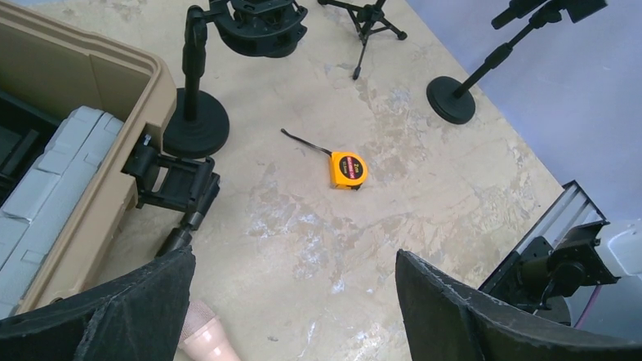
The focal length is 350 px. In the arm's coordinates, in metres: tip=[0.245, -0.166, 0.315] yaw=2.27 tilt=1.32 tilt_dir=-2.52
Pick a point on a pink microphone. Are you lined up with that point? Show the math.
Pink microphone: pixel (214, 352)
Spot straight below the gripper: (225, 332)
Error right in the image ≈ -0.012 m
Error up in the image ≈ -0.024 m
Image right, in the arm's axes = (cos(yaw), sin(yaw)) = (cos(2.27), sin(2.27)) = (-0.644, 0.765)
Image up, in the arm's axes = (-sin(yaw), cos(yaw)) = (-0.765, -0.644)
Move = error right × image right + error up × image up = -0.012 × (-0.644, 0.765) + (-0.024) × (-0.765, -0.644) = (0.026, 0.006) m
Target = tip + move = (0.245, -0.166) + (0.026, 0.006) = (0.271, -0.160) m
Distance to move = √(0.026² + 0.006²) = 0.027 m
Lined up (within 0.02 m)? 0.027 ≥ 0.02, so no
